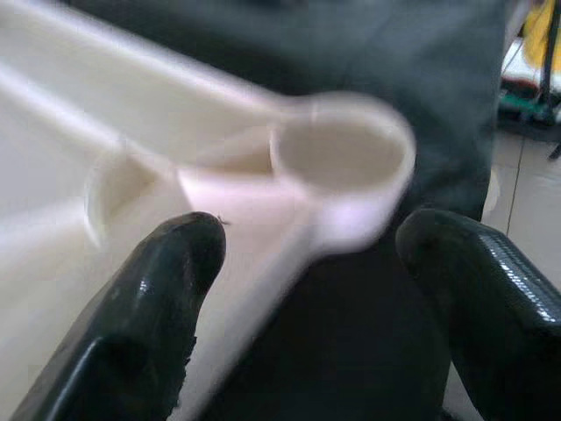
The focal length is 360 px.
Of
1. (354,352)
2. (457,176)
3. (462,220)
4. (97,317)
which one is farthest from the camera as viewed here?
(457,176)

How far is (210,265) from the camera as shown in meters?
0.091

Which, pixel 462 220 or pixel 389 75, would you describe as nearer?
pixel 462 220

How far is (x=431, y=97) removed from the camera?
0.688ft

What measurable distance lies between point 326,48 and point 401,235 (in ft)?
0.585

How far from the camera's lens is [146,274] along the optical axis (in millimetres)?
65

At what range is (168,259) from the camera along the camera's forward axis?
7.0 centimetres

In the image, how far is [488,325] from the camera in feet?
0.212

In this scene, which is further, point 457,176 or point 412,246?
point 457,176

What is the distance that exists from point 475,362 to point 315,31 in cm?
23.6

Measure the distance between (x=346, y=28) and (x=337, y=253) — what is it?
0.579 feet

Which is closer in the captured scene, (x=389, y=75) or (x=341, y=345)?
(x=341, y=345)

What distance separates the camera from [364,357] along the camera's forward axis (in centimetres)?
12.7

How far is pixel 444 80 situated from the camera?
8.65 inches

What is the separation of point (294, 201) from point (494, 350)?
8.3 cm

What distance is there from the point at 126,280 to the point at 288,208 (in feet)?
0.254

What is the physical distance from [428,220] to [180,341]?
0.064 m

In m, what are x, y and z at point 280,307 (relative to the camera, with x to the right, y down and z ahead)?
(-0.001, 0.038, 0.134)

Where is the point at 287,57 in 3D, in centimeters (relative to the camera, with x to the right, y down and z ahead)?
(0.3, -9.9, 23.2)

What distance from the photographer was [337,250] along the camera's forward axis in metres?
0.147

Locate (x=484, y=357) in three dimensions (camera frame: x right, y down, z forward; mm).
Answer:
(38, 29, 66)

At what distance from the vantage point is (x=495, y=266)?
65 millimetres

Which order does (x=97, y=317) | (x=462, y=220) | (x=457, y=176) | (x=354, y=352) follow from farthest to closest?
(x=457, y=176) → (x=354, y=352) → (x=462, y=220) → (x=97, y=317)
